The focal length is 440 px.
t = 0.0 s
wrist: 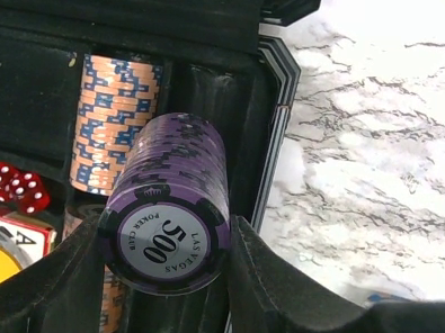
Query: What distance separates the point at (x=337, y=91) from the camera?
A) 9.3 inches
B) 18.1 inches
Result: A
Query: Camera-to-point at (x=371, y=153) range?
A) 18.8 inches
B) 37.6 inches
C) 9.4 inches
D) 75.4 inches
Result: C
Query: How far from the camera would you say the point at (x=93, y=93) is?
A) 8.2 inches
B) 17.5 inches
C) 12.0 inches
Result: A
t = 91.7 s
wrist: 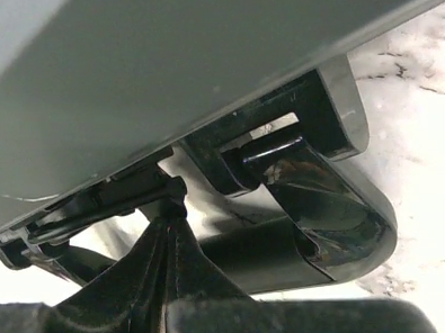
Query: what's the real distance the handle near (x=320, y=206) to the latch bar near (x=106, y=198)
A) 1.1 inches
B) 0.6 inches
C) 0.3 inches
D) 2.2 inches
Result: D
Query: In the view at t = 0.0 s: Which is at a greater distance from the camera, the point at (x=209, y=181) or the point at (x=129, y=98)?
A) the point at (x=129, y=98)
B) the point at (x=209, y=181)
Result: A
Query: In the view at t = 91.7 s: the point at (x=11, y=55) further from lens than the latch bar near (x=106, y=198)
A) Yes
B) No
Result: B
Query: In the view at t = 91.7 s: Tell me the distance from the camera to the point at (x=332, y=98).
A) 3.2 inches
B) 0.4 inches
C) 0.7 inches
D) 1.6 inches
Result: A
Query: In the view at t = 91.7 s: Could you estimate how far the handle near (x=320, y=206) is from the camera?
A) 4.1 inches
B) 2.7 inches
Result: A
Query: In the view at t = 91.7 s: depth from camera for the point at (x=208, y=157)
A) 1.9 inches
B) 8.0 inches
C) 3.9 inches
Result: C
